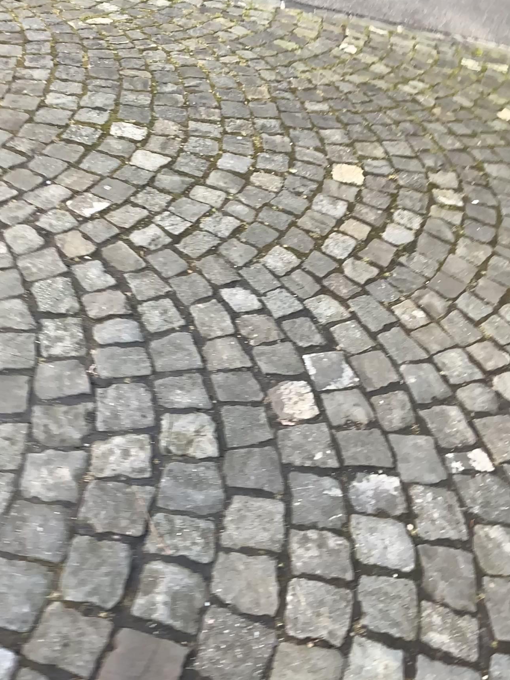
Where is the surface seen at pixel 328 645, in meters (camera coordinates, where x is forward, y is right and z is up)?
(0.93, 0.11, -0.44)

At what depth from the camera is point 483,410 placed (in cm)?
132

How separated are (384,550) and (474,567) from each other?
0.51 ft

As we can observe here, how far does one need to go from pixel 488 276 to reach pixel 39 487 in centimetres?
122

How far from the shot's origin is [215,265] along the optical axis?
59.1 inches

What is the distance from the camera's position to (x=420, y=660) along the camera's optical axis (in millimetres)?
931

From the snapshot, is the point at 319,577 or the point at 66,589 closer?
the point at 66,589

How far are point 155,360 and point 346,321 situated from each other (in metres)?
0.45

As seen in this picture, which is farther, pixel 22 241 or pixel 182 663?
pixel 22 241

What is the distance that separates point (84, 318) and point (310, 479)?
1.84ft

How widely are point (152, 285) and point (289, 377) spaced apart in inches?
14.8

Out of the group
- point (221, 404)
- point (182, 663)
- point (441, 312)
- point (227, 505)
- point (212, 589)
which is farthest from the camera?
point (441, 312)

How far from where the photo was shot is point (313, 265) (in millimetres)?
1570

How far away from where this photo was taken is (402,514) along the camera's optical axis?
111 centimetres

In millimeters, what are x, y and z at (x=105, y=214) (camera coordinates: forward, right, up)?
(1548, -367, 309)

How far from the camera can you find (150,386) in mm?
1210

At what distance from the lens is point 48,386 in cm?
117

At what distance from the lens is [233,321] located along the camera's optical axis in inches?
54.1

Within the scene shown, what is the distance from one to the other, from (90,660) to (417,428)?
0.72 metres

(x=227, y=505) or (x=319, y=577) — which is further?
(x=227, y=505)

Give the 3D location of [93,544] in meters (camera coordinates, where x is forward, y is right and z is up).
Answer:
(0.97, -0.25, -0.31)

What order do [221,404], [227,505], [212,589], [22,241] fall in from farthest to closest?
[22,241], [221,404], [227,505], [212,589]

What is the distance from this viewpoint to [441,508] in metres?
1.13
